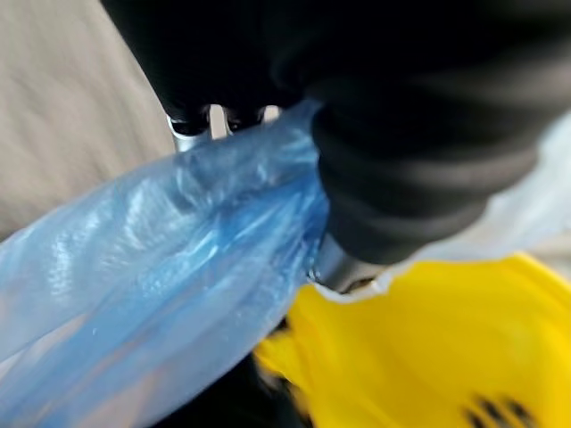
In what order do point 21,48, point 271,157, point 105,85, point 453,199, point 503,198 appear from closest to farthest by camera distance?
point 453,199 → point 503,198 → point 271,157 → point 21,48 → point 105,85

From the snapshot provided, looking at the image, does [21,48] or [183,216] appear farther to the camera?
[21,48]

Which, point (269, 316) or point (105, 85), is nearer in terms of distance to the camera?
point (269, 316)

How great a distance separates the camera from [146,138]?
629 millimetres

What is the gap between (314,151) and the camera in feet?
0.381

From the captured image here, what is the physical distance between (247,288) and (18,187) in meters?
0.564

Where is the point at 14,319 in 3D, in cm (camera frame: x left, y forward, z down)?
(13.3, 13.3, 4.3)

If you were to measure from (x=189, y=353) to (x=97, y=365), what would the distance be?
0.147 ft

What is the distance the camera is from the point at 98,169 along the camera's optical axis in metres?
0.559

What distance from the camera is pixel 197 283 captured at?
13.4 centimetres

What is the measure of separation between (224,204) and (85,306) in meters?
0.085

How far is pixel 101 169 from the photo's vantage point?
1.847ft

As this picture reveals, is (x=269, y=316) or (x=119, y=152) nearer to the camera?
(x=269, y=316)

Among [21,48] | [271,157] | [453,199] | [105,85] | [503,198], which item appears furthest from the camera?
[105,85]

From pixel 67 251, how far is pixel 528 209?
0.188 metres

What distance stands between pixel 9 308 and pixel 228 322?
10.3 cm

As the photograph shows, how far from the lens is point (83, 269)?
5.26 inches

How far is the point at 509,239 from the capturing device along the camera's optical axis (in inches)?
4.25

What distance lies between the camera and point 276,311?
137 mm

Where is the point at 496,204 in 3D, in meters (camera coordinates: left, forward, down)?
(-0.069, 0.095, -0.009)

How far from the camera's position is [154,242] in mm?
133

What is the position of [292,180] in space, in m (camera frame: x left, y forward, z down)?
(0.000, 0.125, -0.022)
